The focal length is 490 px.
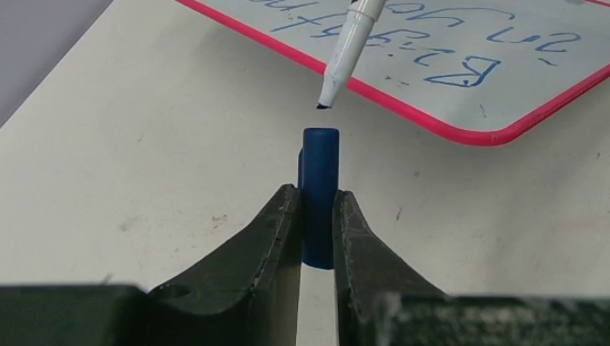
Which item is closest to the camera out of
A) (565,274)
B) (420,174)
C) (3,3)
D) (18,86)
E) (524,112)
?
(524,112)

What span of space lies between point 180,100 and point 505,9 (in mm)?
356

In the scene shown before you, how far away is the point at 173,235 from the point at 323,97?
0.355 m

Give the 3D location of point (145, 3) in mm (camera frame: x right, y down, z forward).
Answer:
(-220, -234, 675)

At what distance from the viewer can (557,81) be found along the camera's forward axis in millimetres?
270

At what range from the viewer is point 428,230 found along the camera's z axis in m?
0.399

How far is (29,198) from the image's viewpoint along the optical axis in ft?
1.793

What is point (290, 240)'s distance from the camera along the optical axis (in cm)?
11.9

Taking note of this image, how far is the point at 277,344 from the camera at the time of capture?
10.0 centimetres

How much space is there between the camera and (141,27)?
25.58 inches

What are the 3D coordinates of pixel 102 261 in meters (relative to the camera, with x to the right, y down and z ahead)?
(-0.190, 0.083, 0.477)

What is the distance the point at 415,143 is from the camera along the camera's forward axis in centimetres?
44.4

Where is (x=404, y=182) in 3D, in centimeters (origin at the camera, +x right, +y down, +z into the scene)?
(8.8, 0.8, 42.7)

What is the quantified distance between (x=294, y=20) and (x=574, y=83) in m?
0.185

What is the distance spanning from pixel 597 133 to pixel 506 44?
0.148 metres

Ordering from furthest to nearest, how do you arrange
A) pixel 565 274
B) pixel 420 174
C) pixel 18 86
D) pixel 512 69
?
pixel 18 86, pixel 420 174, pixel 565 274, pixel 512 69

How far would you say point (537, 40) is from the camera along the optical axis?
32.3cm

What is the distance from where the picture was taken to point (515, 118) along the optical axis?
0.234m

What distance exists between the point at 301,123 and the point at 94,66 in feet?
1.029

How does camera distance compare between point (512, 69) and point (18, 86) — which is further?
point (18, 86)

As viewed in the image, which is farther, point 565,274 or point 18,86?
point 18,86

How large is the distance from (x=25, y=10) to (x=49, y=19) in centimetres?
3.3

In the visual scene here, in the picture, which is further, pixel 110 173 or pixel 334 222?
pixel 110 173
